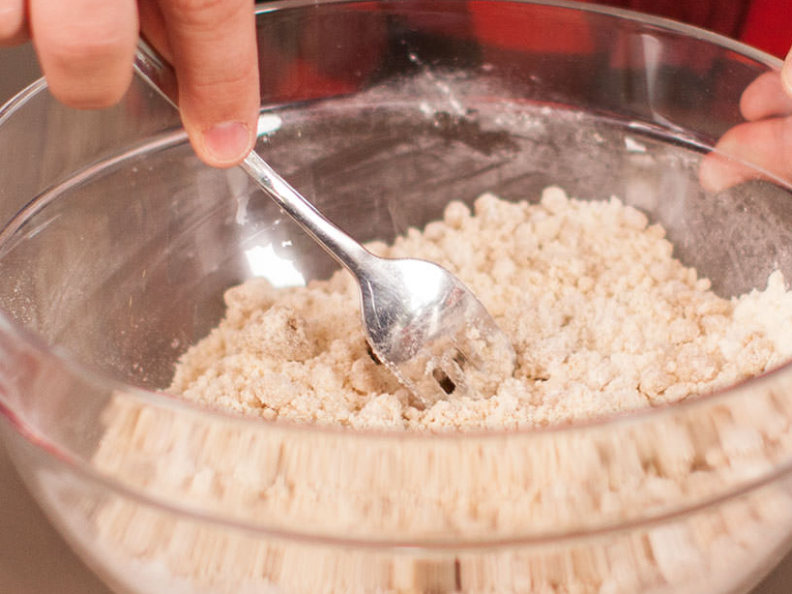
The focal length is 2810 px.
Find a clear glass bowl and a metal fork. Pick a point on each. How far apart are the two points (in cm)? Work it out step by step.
Clear glass bowl: pixel (422, 500), depth ≈ 64.6 cm
Metal fork: pixel (390, 290), depth ≈ 80.1 cm
Gap across the image ≈ 4.8 cm
Depth gap = 80.1 − 64.6 = 15.5 cm
Total distance = √(gap across the image² + depth gap²) = √(4.8² + 15.5²) = 16.2 cm
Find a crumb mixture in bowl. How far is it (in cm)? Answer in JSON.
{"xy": [456, 481], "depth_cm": 64.0}
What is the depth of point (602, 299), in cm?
81.1
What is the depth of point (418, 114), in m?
0.88
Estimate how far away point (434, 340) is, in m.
0.79
